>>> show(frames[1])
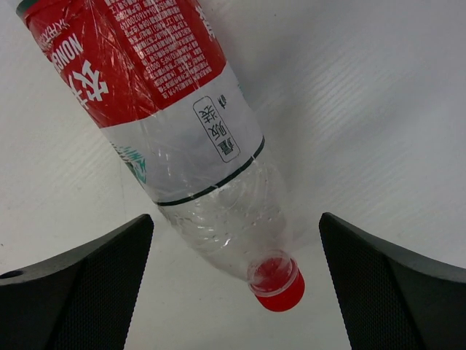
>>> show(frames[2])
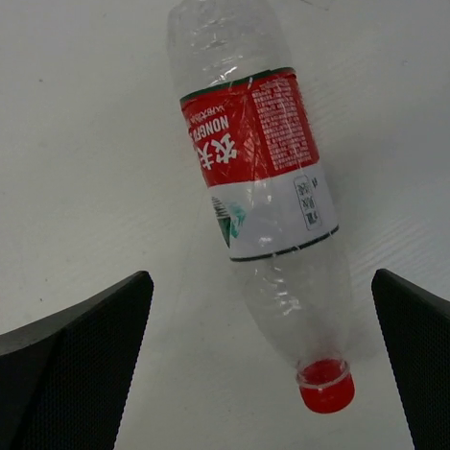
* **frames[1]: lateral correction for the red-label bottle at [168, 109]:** Left.
